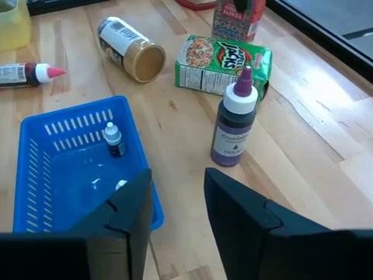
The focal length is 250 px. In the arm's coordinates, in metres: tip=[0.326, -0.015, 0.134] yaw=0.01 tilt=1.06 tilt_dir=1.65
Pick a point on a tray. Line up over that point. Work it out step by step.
Tray: pixel (71, 183)
Where the gripper would land: (189, 267)
Error right in the picture ≈ -0.122 m
Error up in the picture ≈ 0.084 m
Picture right, in the arm's axes = (cos(yaw), sin(yaw)) = (cos(0.01), sin(0.01)) = (1.000, 0.010)
Picture up, in the arm's axes = (-sin(yaw), cos(yaw)) = (-0.010, 1.000)
Move = error right · picture right + error up · picture up = -0.122 · (1.000, 0.010) + 0.084 · (-0.010, 1.000) = (-0.123, 0.083) m
Goal = tip + move = (0.326, -0.015) + (-0.123, 0.083) = (0.203, 0.068) m
Length of the move = √((-0.123)² + 0.083²) = 0.148 m
Lined up to begin with (within 0.02 m)? 0.148 ≥ 0.02, so no
